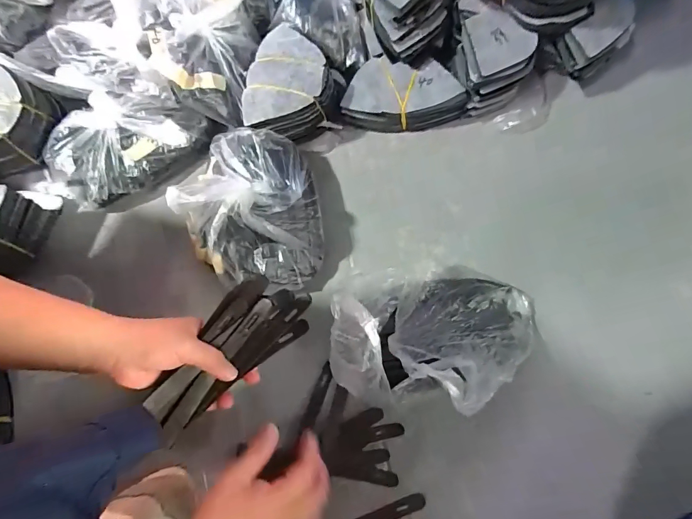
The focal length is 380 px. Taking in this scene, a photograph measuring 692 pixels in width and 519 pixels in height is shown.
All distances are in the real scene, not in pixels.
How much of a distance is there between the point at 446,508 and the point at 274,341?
0.28 meters

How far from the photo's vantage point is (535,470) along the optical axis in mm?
433

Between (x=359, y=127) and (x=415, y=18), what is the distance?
0.15 meters

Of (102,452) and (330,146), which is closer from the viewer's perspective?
(102,452)

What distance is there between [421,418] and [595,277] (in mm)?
384

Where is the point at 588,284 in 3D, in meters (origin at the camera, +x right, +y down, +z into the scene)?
(0.391, 0.041, 0.616)

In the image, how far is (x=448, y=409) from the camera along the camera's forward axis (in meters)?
0.45

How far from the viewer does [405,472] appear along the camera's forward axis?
44.8 centimetres

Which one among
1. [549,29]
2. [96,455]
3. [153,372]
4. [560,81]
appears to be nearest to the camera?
[96,455]

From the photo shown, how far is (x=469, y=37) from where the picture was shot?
517 mm

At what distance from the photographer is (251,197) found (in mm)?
431

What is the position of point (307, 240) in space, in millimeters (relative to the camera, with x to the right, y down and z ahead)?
(-50, -24, 490)

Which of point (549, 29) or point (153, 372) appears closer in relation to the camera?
point (153, 372)

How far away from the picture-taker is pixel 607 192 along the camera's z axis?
582mm

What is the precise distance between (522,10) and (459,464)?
1.867 ft

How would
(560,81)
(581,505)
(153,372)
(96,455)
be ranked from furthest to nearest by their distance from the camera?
(560,81) → (581,505) → (153,372) → (96,455)

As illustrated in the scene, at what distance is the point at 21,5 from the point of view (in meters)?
0.60

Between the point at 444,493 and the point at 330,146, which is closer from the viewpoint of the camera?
the point at 444,493

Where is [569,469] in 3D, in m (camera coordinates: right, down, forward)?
(0.249, 0.235, 0.427)

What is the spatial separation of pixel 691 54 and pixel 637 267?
322mm

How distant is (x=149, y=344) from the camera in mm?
337

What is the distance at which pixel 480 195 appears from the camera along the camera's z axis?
1.914 ft

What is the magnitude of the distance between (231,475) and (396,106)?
18.85 inches
